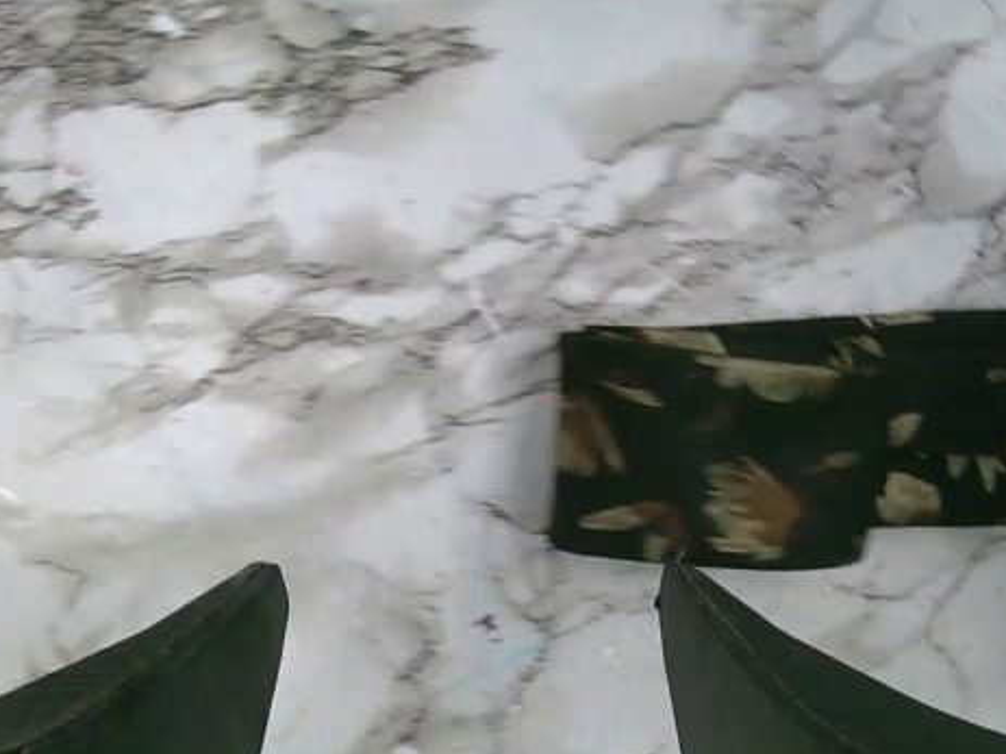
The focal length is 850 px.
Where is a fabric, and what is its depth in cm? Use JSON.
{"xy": [737, 444], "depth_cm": 20.5}
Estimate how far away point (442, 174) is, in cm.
25.0
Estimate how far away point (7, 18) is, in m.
0.235
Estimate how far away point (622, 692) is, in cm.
26.4
